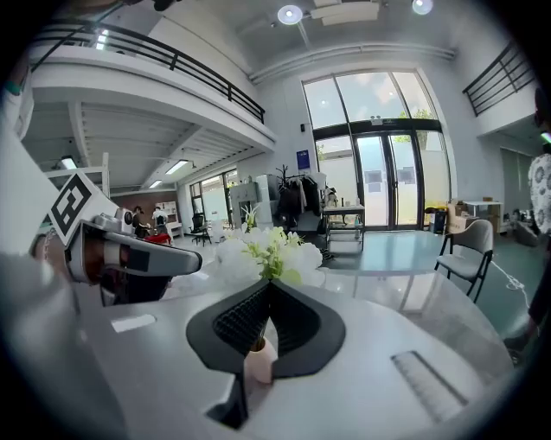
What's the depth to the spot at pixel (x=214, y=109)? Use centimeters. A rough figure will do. 151 centimeters.
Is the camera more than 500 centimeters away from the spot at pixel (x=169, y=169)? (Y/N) N.
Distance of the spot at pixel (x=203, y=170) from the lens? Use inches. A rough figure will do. 170 inches.
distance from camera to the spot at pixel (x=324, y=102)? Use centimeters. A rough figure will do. 260 centimeters.
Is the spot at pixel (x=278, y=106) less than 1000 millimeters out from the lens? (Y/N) N.
